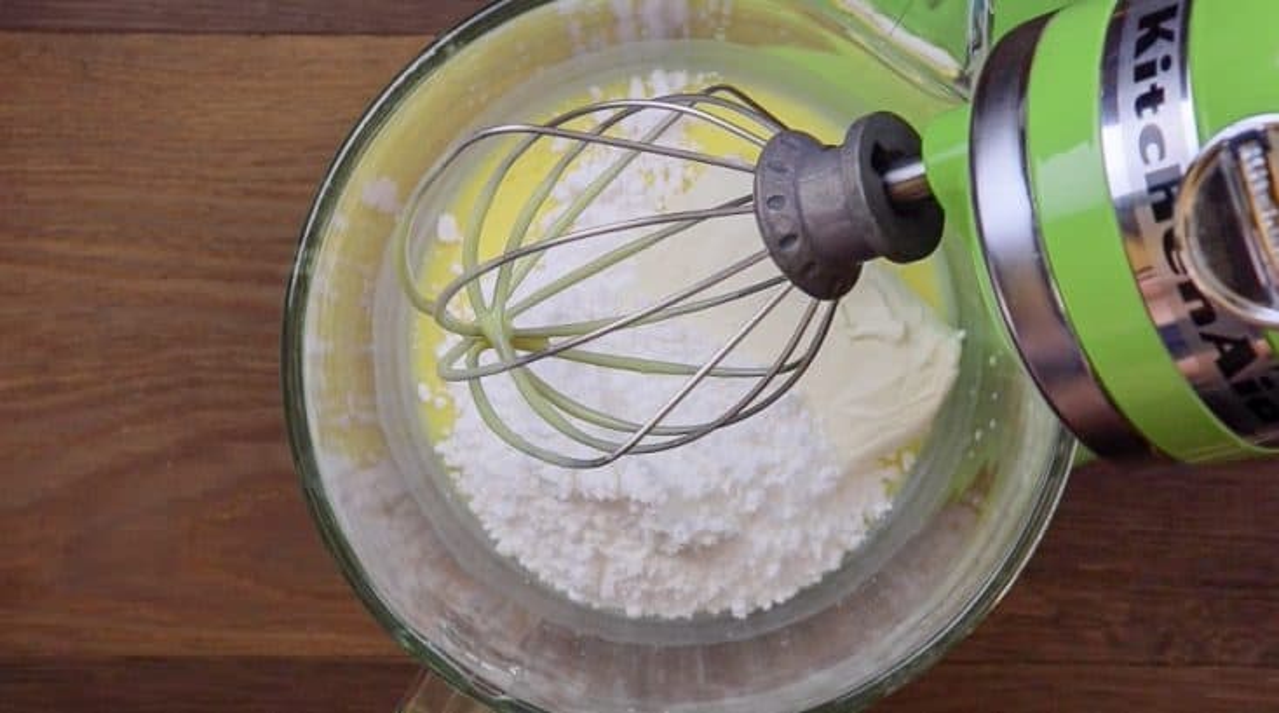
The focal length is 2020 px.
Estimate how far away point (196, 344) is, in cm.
64.2
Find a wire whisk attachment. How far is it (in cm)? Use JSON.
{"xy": [570, 222], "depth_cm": 55.6}
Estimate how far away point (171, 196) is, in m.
0.643
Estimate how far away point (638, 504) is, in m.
0.550
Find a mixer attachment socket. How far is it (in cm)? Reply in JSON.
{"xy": [844, 203], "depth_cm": 44.8}
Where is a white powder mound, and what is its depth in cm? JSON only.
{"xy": [725, 478], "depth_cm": 55.1}
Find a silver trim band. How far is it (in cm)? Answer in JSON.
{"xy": [1028, 253], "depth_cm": 42.3}
